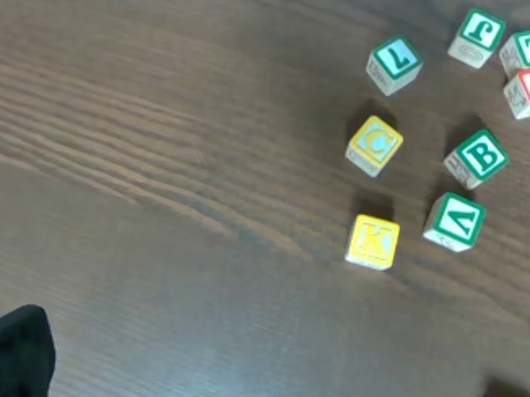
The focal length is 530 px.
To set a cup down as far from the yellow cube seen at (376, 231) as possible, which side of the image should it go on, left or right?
Left.
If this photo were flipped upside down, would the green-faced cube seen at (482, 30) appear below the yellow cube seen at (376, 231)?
Yes.
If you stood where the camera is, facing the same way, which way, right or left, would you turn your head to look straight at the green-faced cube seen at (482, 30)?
Right.
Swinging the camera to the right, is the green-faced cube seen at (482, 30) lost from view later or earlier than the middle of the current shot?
Later.
